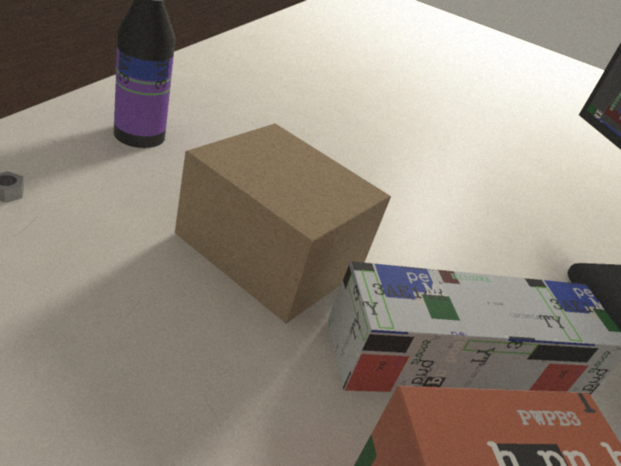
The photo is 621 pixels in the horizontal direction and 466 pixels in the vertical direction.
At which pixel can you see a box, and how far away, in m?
[277, 216], 0.421 m

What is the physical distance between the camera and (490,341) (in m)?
0.407

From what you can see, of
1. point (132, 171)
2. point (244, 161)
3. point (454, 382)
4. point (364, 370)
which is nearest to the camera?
point (364, 370)

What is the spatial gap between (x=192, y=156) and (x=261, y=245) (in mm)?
94

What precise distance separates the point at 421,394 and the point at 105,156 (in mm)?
469

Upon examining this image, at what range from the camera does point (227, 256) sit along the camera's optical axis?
476mm

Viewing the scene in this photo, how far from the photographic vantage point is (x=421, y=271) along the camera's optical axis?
44.7 centimetres

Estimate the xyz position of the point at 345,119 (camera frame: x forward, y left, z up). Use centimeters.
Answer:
(80.3, -5.0, 16.3)

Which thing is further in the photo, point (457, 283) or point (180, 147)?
point (180, 147)

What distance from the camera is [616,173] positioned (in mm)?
898

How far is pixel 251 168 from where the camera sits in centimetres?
46.5

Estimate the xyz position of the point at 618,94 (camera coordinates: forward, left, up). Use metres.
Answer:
(0.663, -0.365, 0.164)

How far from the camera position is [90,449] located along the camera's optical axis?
338 millimetres

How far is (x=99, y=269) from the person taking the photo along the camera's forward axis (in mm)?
455

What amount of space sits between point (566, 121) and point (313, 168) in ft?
2.423

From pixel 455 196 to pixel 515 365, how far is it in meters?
0.312

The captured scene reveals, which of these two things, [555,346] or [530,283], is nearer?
[555,346]

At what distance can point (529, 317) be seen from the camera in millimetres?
435
